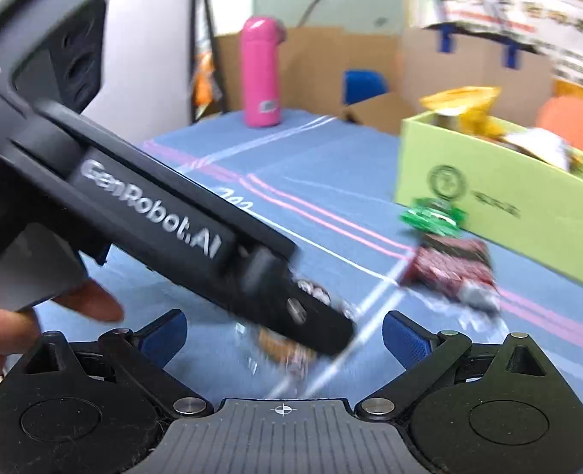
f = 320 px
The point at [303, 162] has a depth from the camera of 0.428 m.
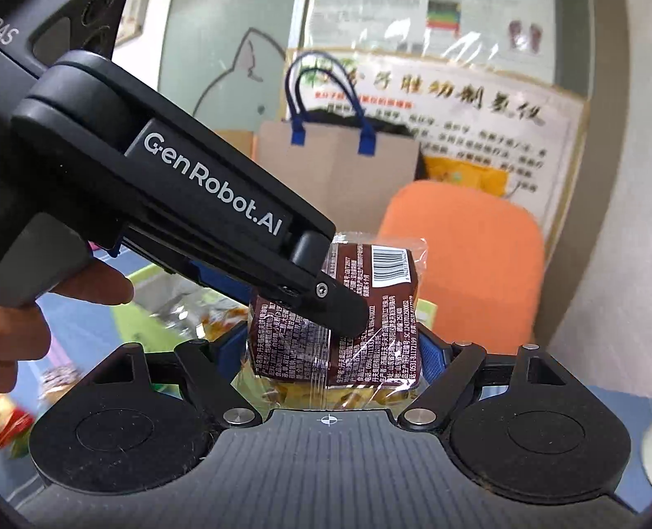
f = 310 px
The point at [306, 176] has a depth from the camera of 0.742 m.
